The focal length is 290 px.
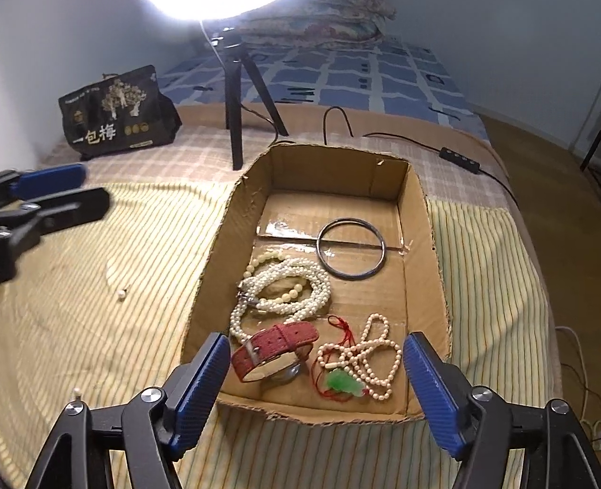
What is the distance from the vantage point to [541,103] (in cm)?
111.0

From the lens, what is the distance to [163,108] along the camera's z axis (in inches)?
16.13

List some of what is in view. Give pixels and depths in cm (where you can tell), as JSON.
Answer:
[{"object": "black printed bag", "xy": [117, 111], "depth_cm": 39.5}, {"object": "bead necklace", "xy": [377, 357]}, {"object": "small loose bead", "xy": [122, 295], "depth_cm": 26.3}, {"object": "red-strapped watch", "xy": [275, 352], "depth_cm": 17.0}, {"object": "black tripod", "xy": [238, 101], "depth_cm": 35.8}, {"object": "green pendant", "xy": [344, 383], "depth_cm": 20.2}]

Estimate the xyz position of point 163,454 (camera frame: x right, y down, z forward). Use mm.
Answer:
(-34, 49, 51)

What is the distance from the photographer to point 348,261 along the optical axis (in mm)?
281

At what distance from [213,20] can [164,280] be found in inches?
13.02

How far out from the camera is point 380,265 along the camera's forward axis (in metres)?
0.274

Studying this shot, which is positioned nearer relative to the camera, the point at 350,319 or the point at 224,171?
the point at 350,319

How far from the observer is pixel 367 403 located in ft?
0.642

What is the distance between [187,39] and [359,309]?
1216mm

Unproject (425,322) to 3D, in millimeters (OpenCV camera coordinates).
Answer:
(97, 60, 206)

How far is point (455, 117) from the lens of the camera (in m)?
0.556

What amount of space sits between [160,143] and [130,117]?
0.248 ft

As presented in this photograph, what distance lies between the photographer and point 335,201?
333 mm

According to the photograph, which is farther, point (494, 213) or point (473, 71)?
point (473, 71)

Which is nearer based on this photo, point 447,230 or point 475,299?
point 475,299

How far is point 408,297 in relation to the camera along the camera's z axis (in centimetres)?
25.0

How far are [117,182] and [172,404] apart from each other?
0.433m
